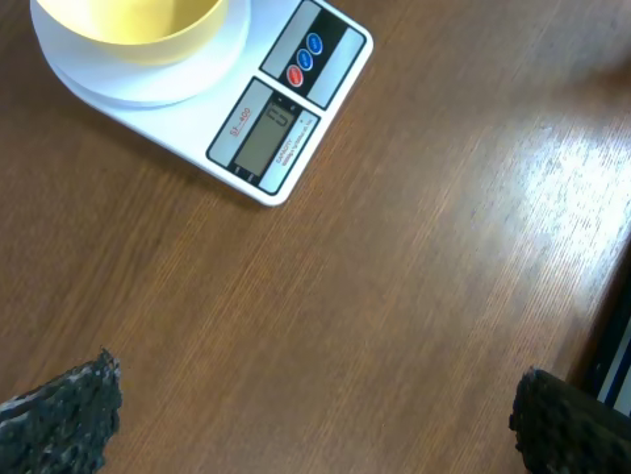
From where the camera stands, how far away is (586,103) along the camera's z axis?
0.341m

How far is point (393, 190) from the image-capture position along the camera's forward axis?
0.320 meters

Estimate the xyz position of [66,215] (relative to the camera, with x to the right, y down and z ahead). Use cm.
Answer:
(-17.4, -1.5, 30.0)

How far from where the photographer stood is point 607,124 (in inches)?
13.40

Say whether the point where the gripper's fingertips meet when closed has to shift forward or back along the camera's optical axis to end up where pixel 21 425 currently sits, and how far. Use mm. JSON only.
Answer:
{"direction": "back", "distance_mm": 28}

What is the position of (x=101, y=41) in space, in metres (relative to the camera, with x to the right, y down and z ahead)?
(-0.115, -0.105, 0.231)

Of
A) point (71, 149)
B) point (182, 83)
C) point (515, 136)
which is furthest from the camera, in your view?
point (515, 136)

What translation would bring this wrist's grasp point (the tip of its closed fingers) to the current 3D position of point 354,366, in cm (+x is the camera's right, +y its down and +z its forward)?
(2.7, 5.8, 20.6)

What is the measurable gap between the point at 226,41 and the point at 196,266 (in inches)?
6.10

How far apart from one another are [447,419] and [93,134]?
1.069 ft

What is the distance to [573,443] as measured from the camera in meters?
0.078

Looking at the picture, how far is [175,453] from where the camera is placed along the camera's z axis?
28.6 cm

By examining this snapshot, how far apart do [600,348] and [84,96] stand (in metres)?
0.411

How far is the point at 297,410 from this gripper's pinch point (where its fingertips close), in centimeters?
21.8

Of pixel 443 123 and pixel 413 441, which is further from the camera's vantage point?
pixel 443 123

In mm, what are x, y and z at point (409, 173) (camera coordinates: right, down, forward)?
(71, -48, 322)

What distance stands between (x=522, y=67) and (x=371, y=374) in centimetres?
27.0

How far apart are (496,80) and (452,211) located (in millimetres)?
114

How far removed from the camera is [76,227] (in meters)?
0.300

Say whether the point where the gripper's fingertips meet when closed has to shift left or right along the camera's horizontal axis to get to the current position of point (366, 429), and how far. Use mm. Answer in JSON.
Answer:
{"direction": "right", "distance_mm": 35}

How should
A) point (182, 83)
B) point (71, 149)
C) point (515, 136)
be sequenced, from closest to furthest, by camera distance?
1. point (182, 83)
2. point (71, 149)
3. point (515, 136)

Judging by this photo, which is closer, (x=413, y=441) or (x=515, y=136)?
(x=413, y=441)

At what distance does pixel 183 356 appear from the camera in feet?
0.964

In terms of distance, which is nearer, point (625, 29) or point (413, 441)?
point (413, 441)

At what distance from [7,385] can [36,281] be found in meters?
0.070

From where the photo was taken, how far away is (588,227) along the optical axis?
0.328 m

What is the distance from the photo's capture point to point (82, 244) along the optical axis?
0.980 feet
